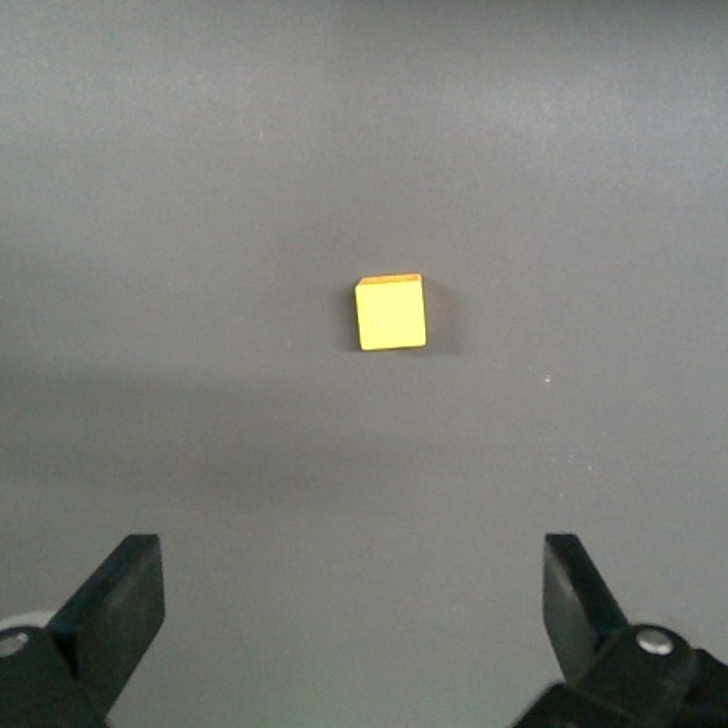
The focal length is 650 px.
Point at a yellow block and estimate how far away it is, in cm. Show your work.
Pixel: (387, 300)
Opposite edges: (388, 277), (393, 347)
Apparent size = √((393 − 388)² + (347 − 277)²) = 70 px
Physical size ≈ 5.4 cm
Distance = focal length × physical size / apparent size = 650 × 5.4 / 70 = 50.1 cm
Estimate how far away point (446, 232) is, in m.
0.532
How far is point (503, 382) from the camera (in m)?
0.554
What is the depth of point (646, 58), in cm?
50.1
